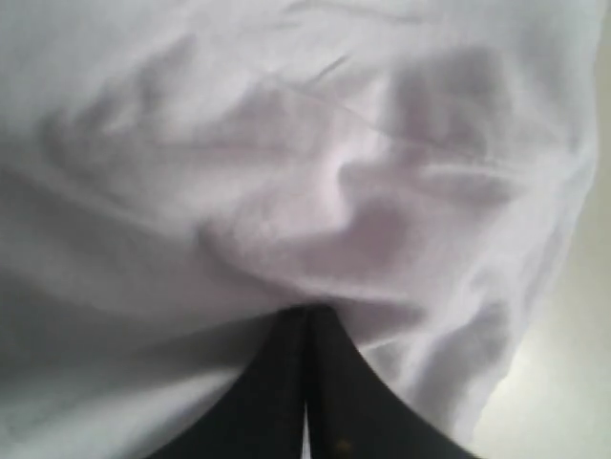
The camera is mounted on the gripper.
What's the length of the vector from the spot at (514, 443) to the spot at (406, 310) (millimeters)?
117 mm

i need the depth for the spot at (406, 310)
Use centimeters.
12.8 cm

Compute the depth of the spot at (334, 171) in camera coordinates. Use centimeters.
11.2 cm

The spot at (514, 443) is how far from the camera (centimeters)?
20.0 cm

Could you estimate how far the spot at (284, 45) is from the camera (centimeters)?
10.5 cm

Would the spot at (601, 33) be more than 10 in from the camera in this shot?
no

